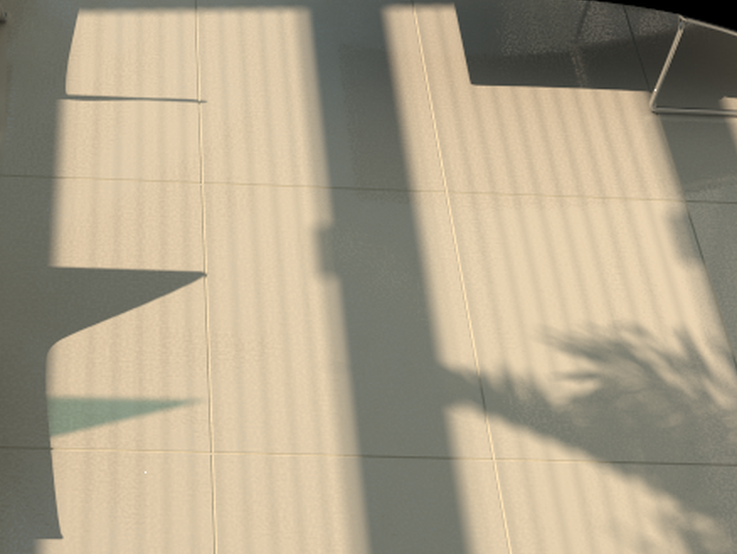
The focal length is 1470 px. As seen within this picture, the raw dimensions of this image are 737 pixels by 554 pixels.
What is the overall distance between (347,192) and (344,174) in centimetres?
9

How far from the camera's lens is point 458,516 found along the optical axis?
4.13 meters

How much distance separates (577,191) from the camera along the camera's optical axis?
5.19 metres

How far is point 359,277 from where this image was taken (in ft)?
15.6

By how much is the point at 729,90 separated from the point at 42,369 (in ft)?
9.29

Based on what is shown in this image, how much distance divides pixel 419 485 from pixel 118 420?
2.91 feet

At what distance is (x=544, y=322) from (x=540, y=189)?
622 mm

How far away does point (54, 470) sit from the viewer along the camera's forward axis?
13.2 ft

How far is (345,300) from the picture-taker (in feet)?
15.3

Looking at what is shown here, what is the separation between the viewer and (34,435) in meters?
4.09

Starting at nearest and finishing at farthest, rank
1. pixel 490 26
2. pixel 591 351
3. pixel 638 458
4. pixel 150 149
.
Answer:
pixel 638 458, pixel 591 351, pixel 150 149, pixel 490 26

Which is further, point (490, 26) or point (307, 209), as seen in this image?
point (490, 26)

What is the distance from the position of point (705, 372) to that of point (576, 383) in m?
0.42

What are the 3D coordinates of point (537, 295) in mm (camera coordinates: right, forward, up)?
(532, 4806, -67)

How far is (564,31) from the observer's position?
5.83 meters

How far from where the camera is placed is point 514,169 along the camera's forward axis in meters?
5.22

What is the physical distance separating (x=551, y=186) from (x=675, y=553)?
4.94 feet

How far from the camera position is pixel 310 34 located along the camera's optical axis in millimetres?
5592

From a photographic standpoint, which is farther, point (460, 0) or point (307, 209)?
point (460, 0)

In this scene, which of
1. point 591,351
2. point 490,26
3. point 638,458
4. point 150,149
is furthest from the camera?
point 490,26

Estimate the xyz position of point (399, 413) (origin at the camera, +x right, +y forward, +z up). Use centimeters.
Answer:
(9, 437, -40)

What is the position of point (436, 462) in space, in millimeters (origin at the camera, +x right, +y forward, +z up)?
(198, 4255, -533)

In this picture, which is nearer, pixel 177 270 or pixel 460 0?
pixel 177 270
